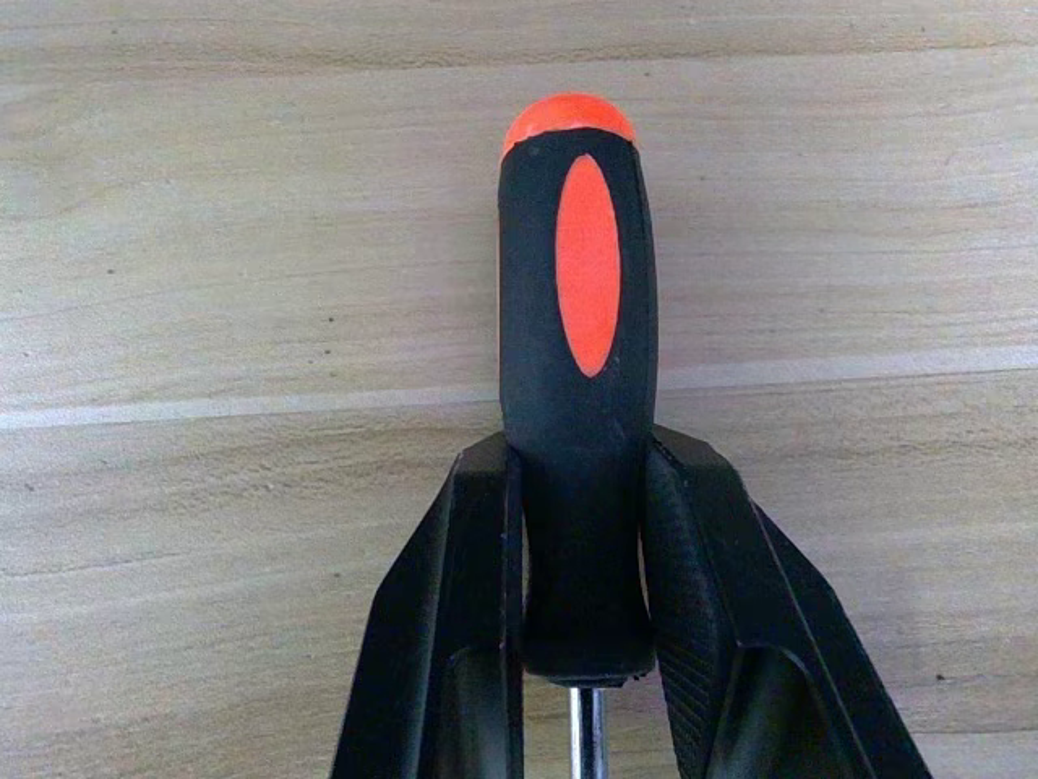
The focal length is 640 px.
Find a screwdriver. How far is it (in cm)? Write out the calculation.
Location: (578, 374)
Opposite edges: (507, 437), (650, 435)
Apparent size = sqrt((650 - 507)**2 + (437 - 435)**2) = 143 px
Actual size ~ 2.0 cm
Distance = focal length * actual size / apparent size = 640 * 2.0 / 143 = 9.0 cm
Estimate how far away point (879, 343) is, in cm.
11.6
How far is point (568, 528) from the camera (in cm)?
8.7
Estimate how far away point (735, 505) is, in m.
0.073
